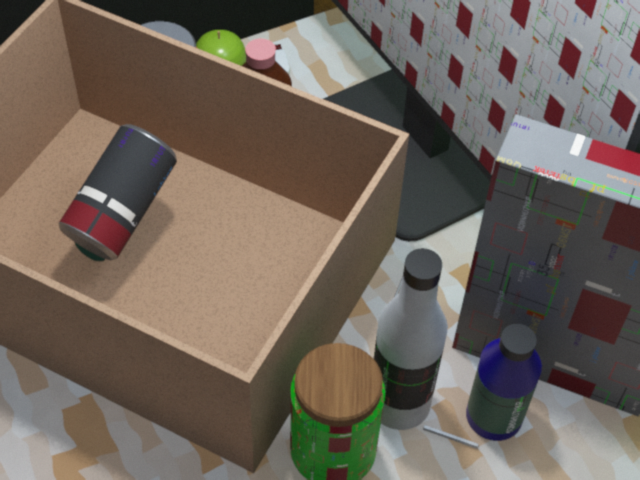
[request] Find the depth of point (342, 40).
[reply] around 54.3 inches
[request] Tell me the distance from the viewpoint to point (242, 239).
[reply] around 47.2 inches
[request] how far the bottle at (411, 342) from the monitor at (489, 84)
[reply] around 10.5 inches
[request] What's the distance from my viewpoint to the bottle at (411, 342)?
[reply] around 37.7 inches
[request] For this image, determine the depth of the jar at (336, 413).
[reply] around 36.8 inches
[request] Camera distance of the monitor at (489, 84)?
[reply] around 41.9 inches
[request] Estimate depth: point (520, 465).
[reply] around 41.7 inches
